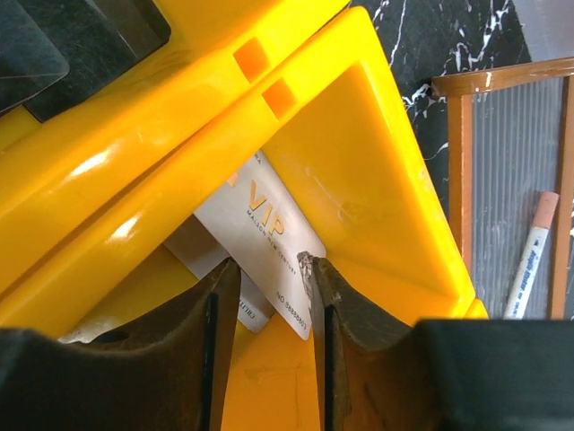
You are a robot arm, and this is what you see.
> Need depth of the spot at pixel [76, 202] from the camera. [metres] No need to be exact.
approx. 0.08m
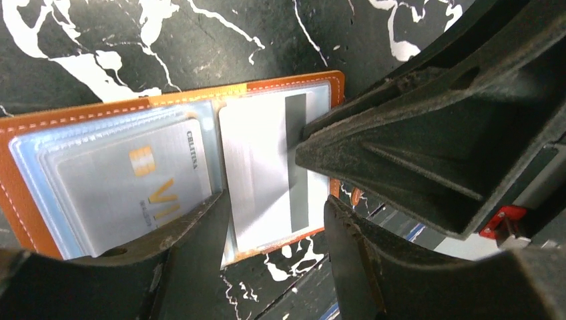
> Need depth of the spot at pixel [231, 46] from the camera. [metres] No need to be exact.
approx. 0.13m
